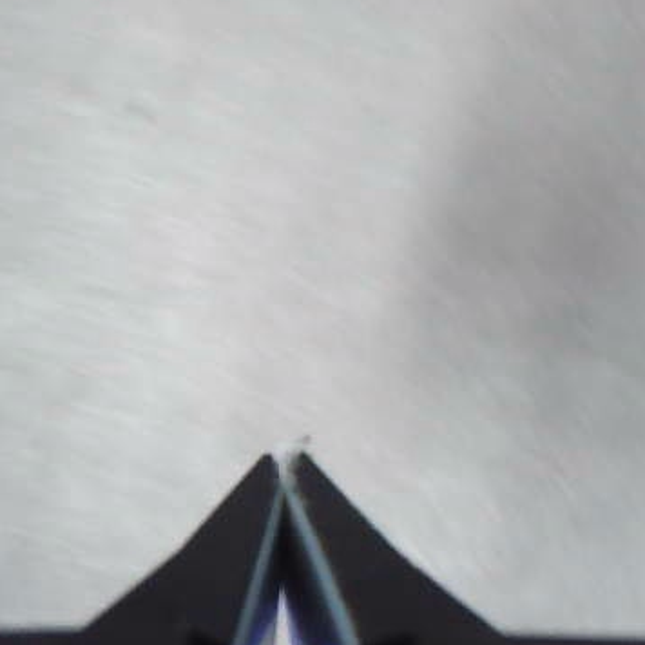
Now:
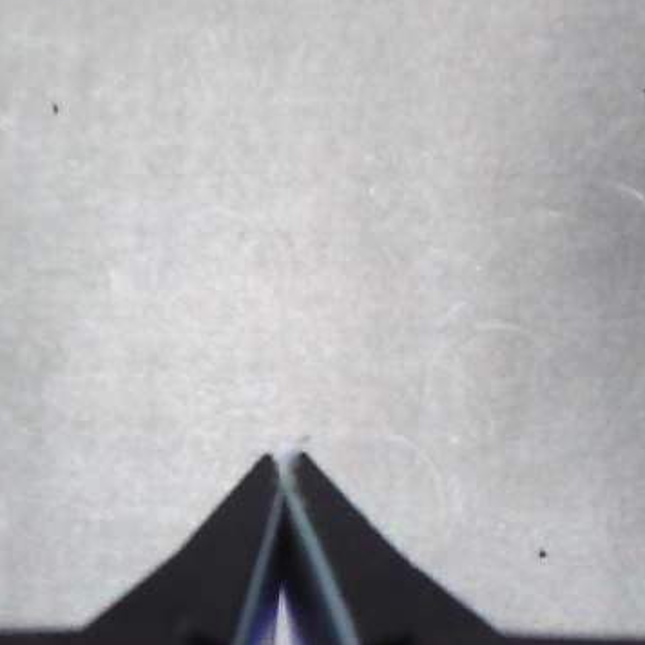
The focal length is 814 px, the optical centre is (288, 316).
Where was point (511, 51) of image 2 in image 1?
[612, 193]
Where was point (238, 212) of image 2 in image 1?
[310, 281]
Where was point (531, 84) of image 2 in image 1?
[623, 232]
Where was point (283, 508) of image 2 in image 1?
on the gripper
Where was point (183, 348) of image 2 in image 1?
[226, 409]
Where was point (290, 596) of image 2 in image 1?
on the gripper
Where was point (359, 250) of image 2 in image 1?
[423, 354]
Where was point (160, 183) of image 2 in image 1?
[236, 227]
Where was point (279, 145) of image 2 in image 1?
[367, 222]
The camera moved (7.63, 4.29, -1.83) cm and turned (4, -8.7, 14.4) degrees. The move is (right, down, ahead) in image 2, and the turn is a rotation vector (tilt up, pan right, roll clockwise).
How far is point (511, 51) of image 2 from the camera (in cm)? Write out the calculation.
Same point in image 1: (612, 193)
Lens distortion: small
Corrected for the turn = (612, 193) rotated by (-4, 8.7, -14.4) degrees = (722, 146)
Disparity in x = 722 − 511 = 211 px
Pixels from centre = 722 − 288 = 434 px
Depth = (focal length × move right − pixels from centre × move ahead) ÷ disparity = (814 × 7.63 − 434 × (-1.83)) ÷ 211 = (6210.82 − (-794.22)) ÷ 211 = 7005.04 ÷ 211 = 33.2 cm
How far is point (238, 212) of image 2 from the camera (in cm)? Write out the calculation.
Same point in image 1: (310, 281)
Lens distortion: small
Corrected for the turn = (310, 281) rotated by (-4, 8.7, -14.4) degrees = (431, 317)
Disparity in x = 431 − 238 = 193 px
Pixels from centre = 431 − 288 = 143 px
Depth = (focal length × move right − pixels from centre × move ahead) ÷ disparity = (814 × 7.63 − 143 × (-1.83)) ÷ 193 = (6210.82 − (-261.69)) ÷ 193 = 6472.51 ÷ 193 = 33.5 cm
